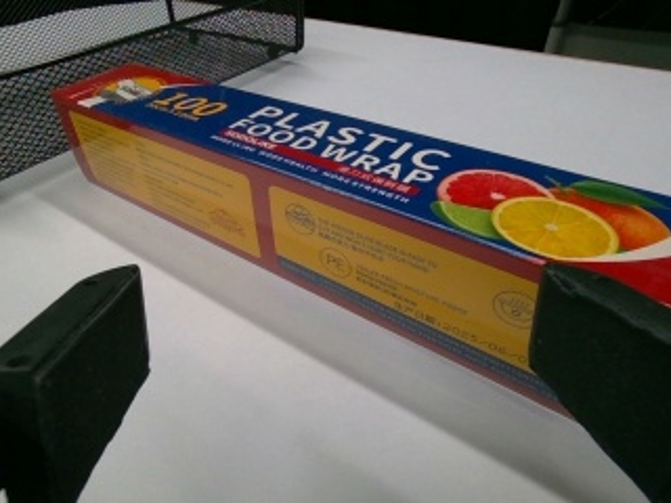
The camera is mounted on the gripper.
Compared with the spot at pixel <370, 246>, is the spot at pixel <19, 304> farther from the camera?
yep
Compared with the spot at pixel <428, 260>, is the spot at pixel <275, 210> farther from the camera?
yep
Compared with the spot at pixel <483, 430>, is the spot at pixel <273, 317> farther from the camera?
yep
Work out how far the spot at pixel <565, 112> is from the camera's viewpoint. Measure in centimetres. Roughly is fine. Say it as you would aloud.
thirty-two centimetres
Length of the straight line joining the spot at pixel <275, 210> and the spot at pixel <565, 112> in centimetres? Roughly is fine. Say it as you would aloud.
twenty-five centimetres
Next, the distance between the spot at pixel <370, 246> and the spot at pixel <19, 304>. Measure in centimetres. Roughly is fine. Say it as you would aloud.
fifteen centimetres
